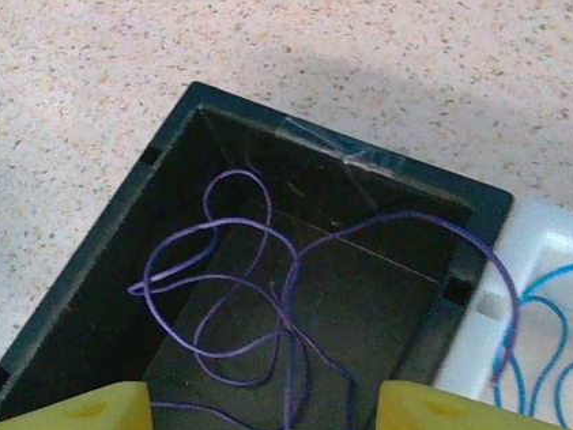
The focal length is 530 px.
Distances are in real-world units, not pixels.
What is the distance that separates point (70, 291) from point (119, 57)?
7.55 inches

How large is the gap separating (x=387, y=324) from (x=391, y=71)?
0.437 feet

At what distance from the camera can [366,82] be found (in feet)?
0.92

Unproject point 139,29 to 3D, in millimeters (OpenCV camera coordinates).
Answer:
(-93, -117, 329)

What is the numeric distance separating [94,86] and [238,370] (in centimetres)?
19.5

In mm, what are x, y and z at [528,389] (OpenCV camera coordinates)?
(91, 66, 206)

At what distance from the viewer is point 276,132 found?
0.18 metres

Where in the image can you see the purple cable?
[289, 331]

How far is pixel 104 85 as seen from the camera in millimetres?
315

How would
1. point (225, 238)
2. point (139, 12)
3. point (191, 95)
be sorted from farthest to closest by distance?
point (139, 12)
point (225, 238)
point (191, 95)

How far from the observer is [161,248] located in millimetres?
207

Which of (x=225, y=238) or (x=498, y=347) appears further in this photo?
(x=225, y=238)

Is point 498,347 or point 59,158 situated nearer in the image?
point 498,347

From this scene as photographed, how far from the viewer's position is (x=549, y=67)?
26.5 centimetres

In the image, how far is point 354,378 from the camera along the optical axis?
0.22 meters

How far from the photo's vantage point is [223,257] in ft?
0.82

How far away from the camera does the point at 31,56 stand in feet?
1.11

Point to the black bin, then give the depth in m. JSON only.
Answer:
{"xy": [97, 287], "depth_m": 0.186}

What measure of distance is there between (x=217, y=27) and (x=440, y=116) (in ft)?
0.47
